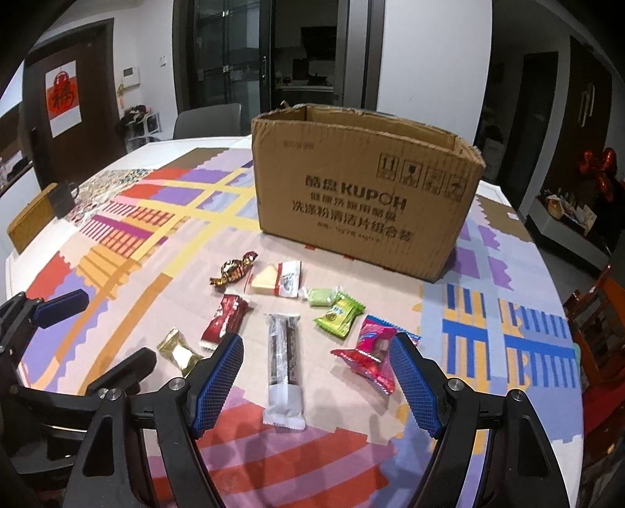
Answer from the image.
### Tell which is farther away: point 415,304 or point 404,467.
point 415,304

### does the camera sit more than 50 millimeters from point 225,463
yes

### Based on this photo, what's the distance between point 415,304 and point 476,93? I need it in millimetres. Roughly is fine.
1366

